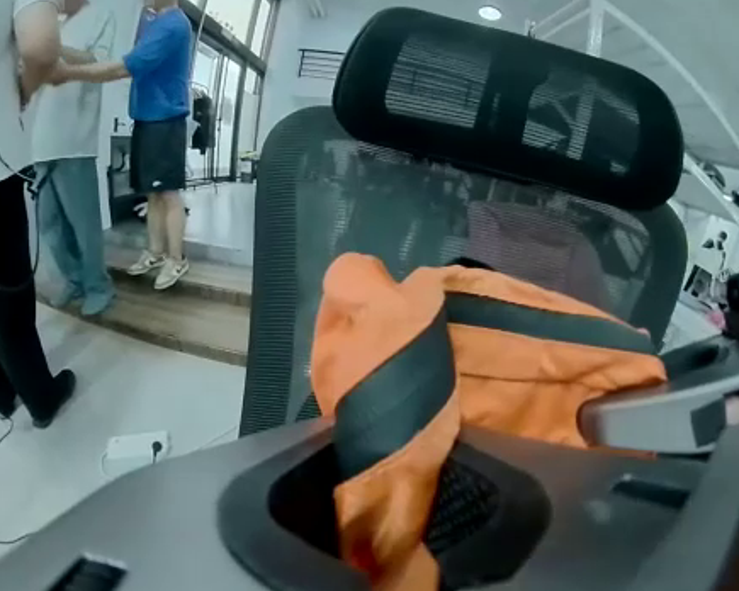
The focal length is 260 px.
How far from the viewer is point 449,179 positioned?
245mm

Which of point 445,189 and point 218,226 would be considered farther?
point 218,226

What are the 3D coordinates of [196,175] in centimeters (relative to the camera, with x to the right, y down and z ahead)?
(-293.9, -202.1, 362.3)

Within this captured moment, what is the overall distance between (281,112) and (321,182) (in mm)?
7235

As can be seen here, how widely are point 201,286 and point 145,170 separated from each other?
2.322 ft

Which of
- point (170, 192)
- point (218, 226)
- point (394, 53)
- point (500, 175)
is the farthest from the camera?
point (218, 226)

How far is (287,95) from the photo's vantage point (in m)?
5.387

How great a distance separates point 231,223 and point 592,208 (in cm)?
265.9

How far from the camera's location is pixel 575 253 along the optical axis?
243 millimetres

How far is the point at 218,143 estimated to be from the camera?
403.8cm

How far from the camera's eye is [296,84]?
5.431 meters

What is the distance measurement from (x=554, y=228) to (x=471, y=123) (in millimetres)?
144

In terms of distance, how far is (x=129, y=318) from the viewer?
1114mm

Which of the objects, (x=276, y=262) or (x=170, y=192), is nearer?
(x=276, y=262)

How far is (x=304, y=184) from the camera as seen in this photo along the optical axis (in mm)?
250

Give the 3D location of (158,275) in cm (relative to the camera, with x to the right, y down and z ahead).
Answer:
(-123.7, -10.8, 126.1)

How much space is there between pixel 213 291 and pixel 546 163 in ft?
5.165

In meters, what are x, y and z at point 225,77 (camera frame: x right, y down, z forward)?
(-2.650, -3.999, 3.457)

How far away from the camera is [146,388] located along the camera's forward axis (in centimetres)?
90.8

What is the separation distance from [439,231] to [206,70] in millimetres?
5264

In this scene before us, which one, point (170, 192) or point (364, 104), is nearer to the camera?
point (364, 104)

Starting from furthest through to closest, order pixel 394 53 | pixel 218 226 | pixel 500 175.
pixel 218 226 → pixel 500 175 → pixel 394 53

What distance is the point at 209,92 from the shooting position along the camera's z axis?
10.709 ft
